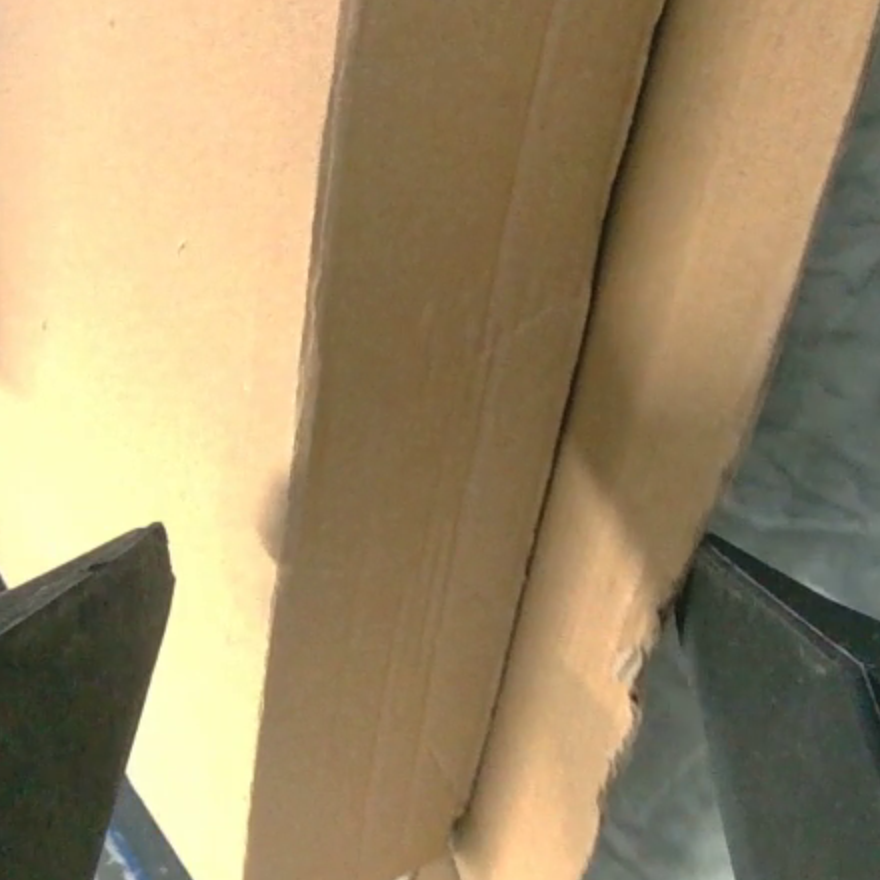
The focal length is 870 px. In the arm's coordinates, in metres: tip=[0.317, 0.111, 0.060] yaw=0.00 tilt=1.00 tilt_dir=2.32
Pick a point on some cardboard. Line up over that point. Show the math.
Cardboard: at (295, 151)
Spot straight below the gripper: (472, 536)
Gap right in the picture ≈ 0.000 m
Gap up in the picture ≈ 0.064 m
Picture right, in the arm's axes = (cos(yaw), sin(yaw)) = (cos(0.00), sin(0.00)) = (1.000, 0.000)
Picture up, in the arm's axes = (-sin(yaw), cos(yaw)) = (0.000, 1.000)
Move = gap right · picture right + gap up · picture up = 0.000 · (1.000, 0.000) + 0.064 · (0.000, 1.000) = (0.000, 0.064) m
Target = tip + move = (0.317, 0.111) + (0.000, 0.064) = (0.317, 0.175) m
Length of the move = √(0.000² + 0.064²) = 0.064 m
Already lined up (within 0.02 m)? 0.064 ≥ 0.02, so no
